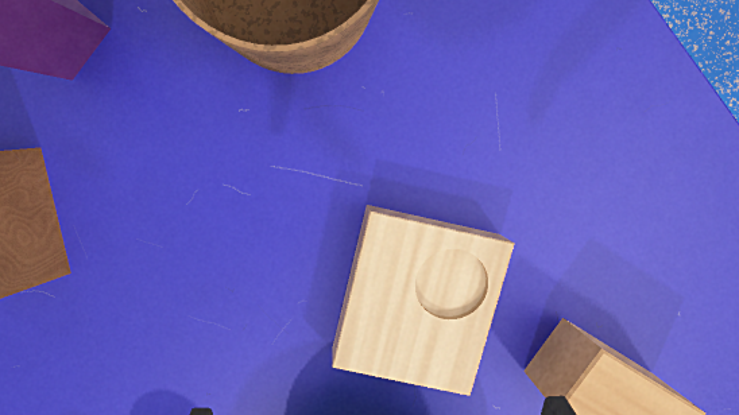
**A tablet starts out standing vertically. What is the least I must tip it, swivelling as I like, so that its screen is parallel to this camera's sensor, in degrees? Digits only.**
80

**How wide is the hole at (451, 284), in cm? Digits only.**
3.0

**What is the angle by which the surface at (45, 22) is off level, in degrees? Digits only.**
90

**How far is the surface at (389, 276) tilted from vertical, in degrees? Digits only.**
90

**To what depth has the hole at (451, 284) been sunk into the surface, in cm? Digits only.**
0.3

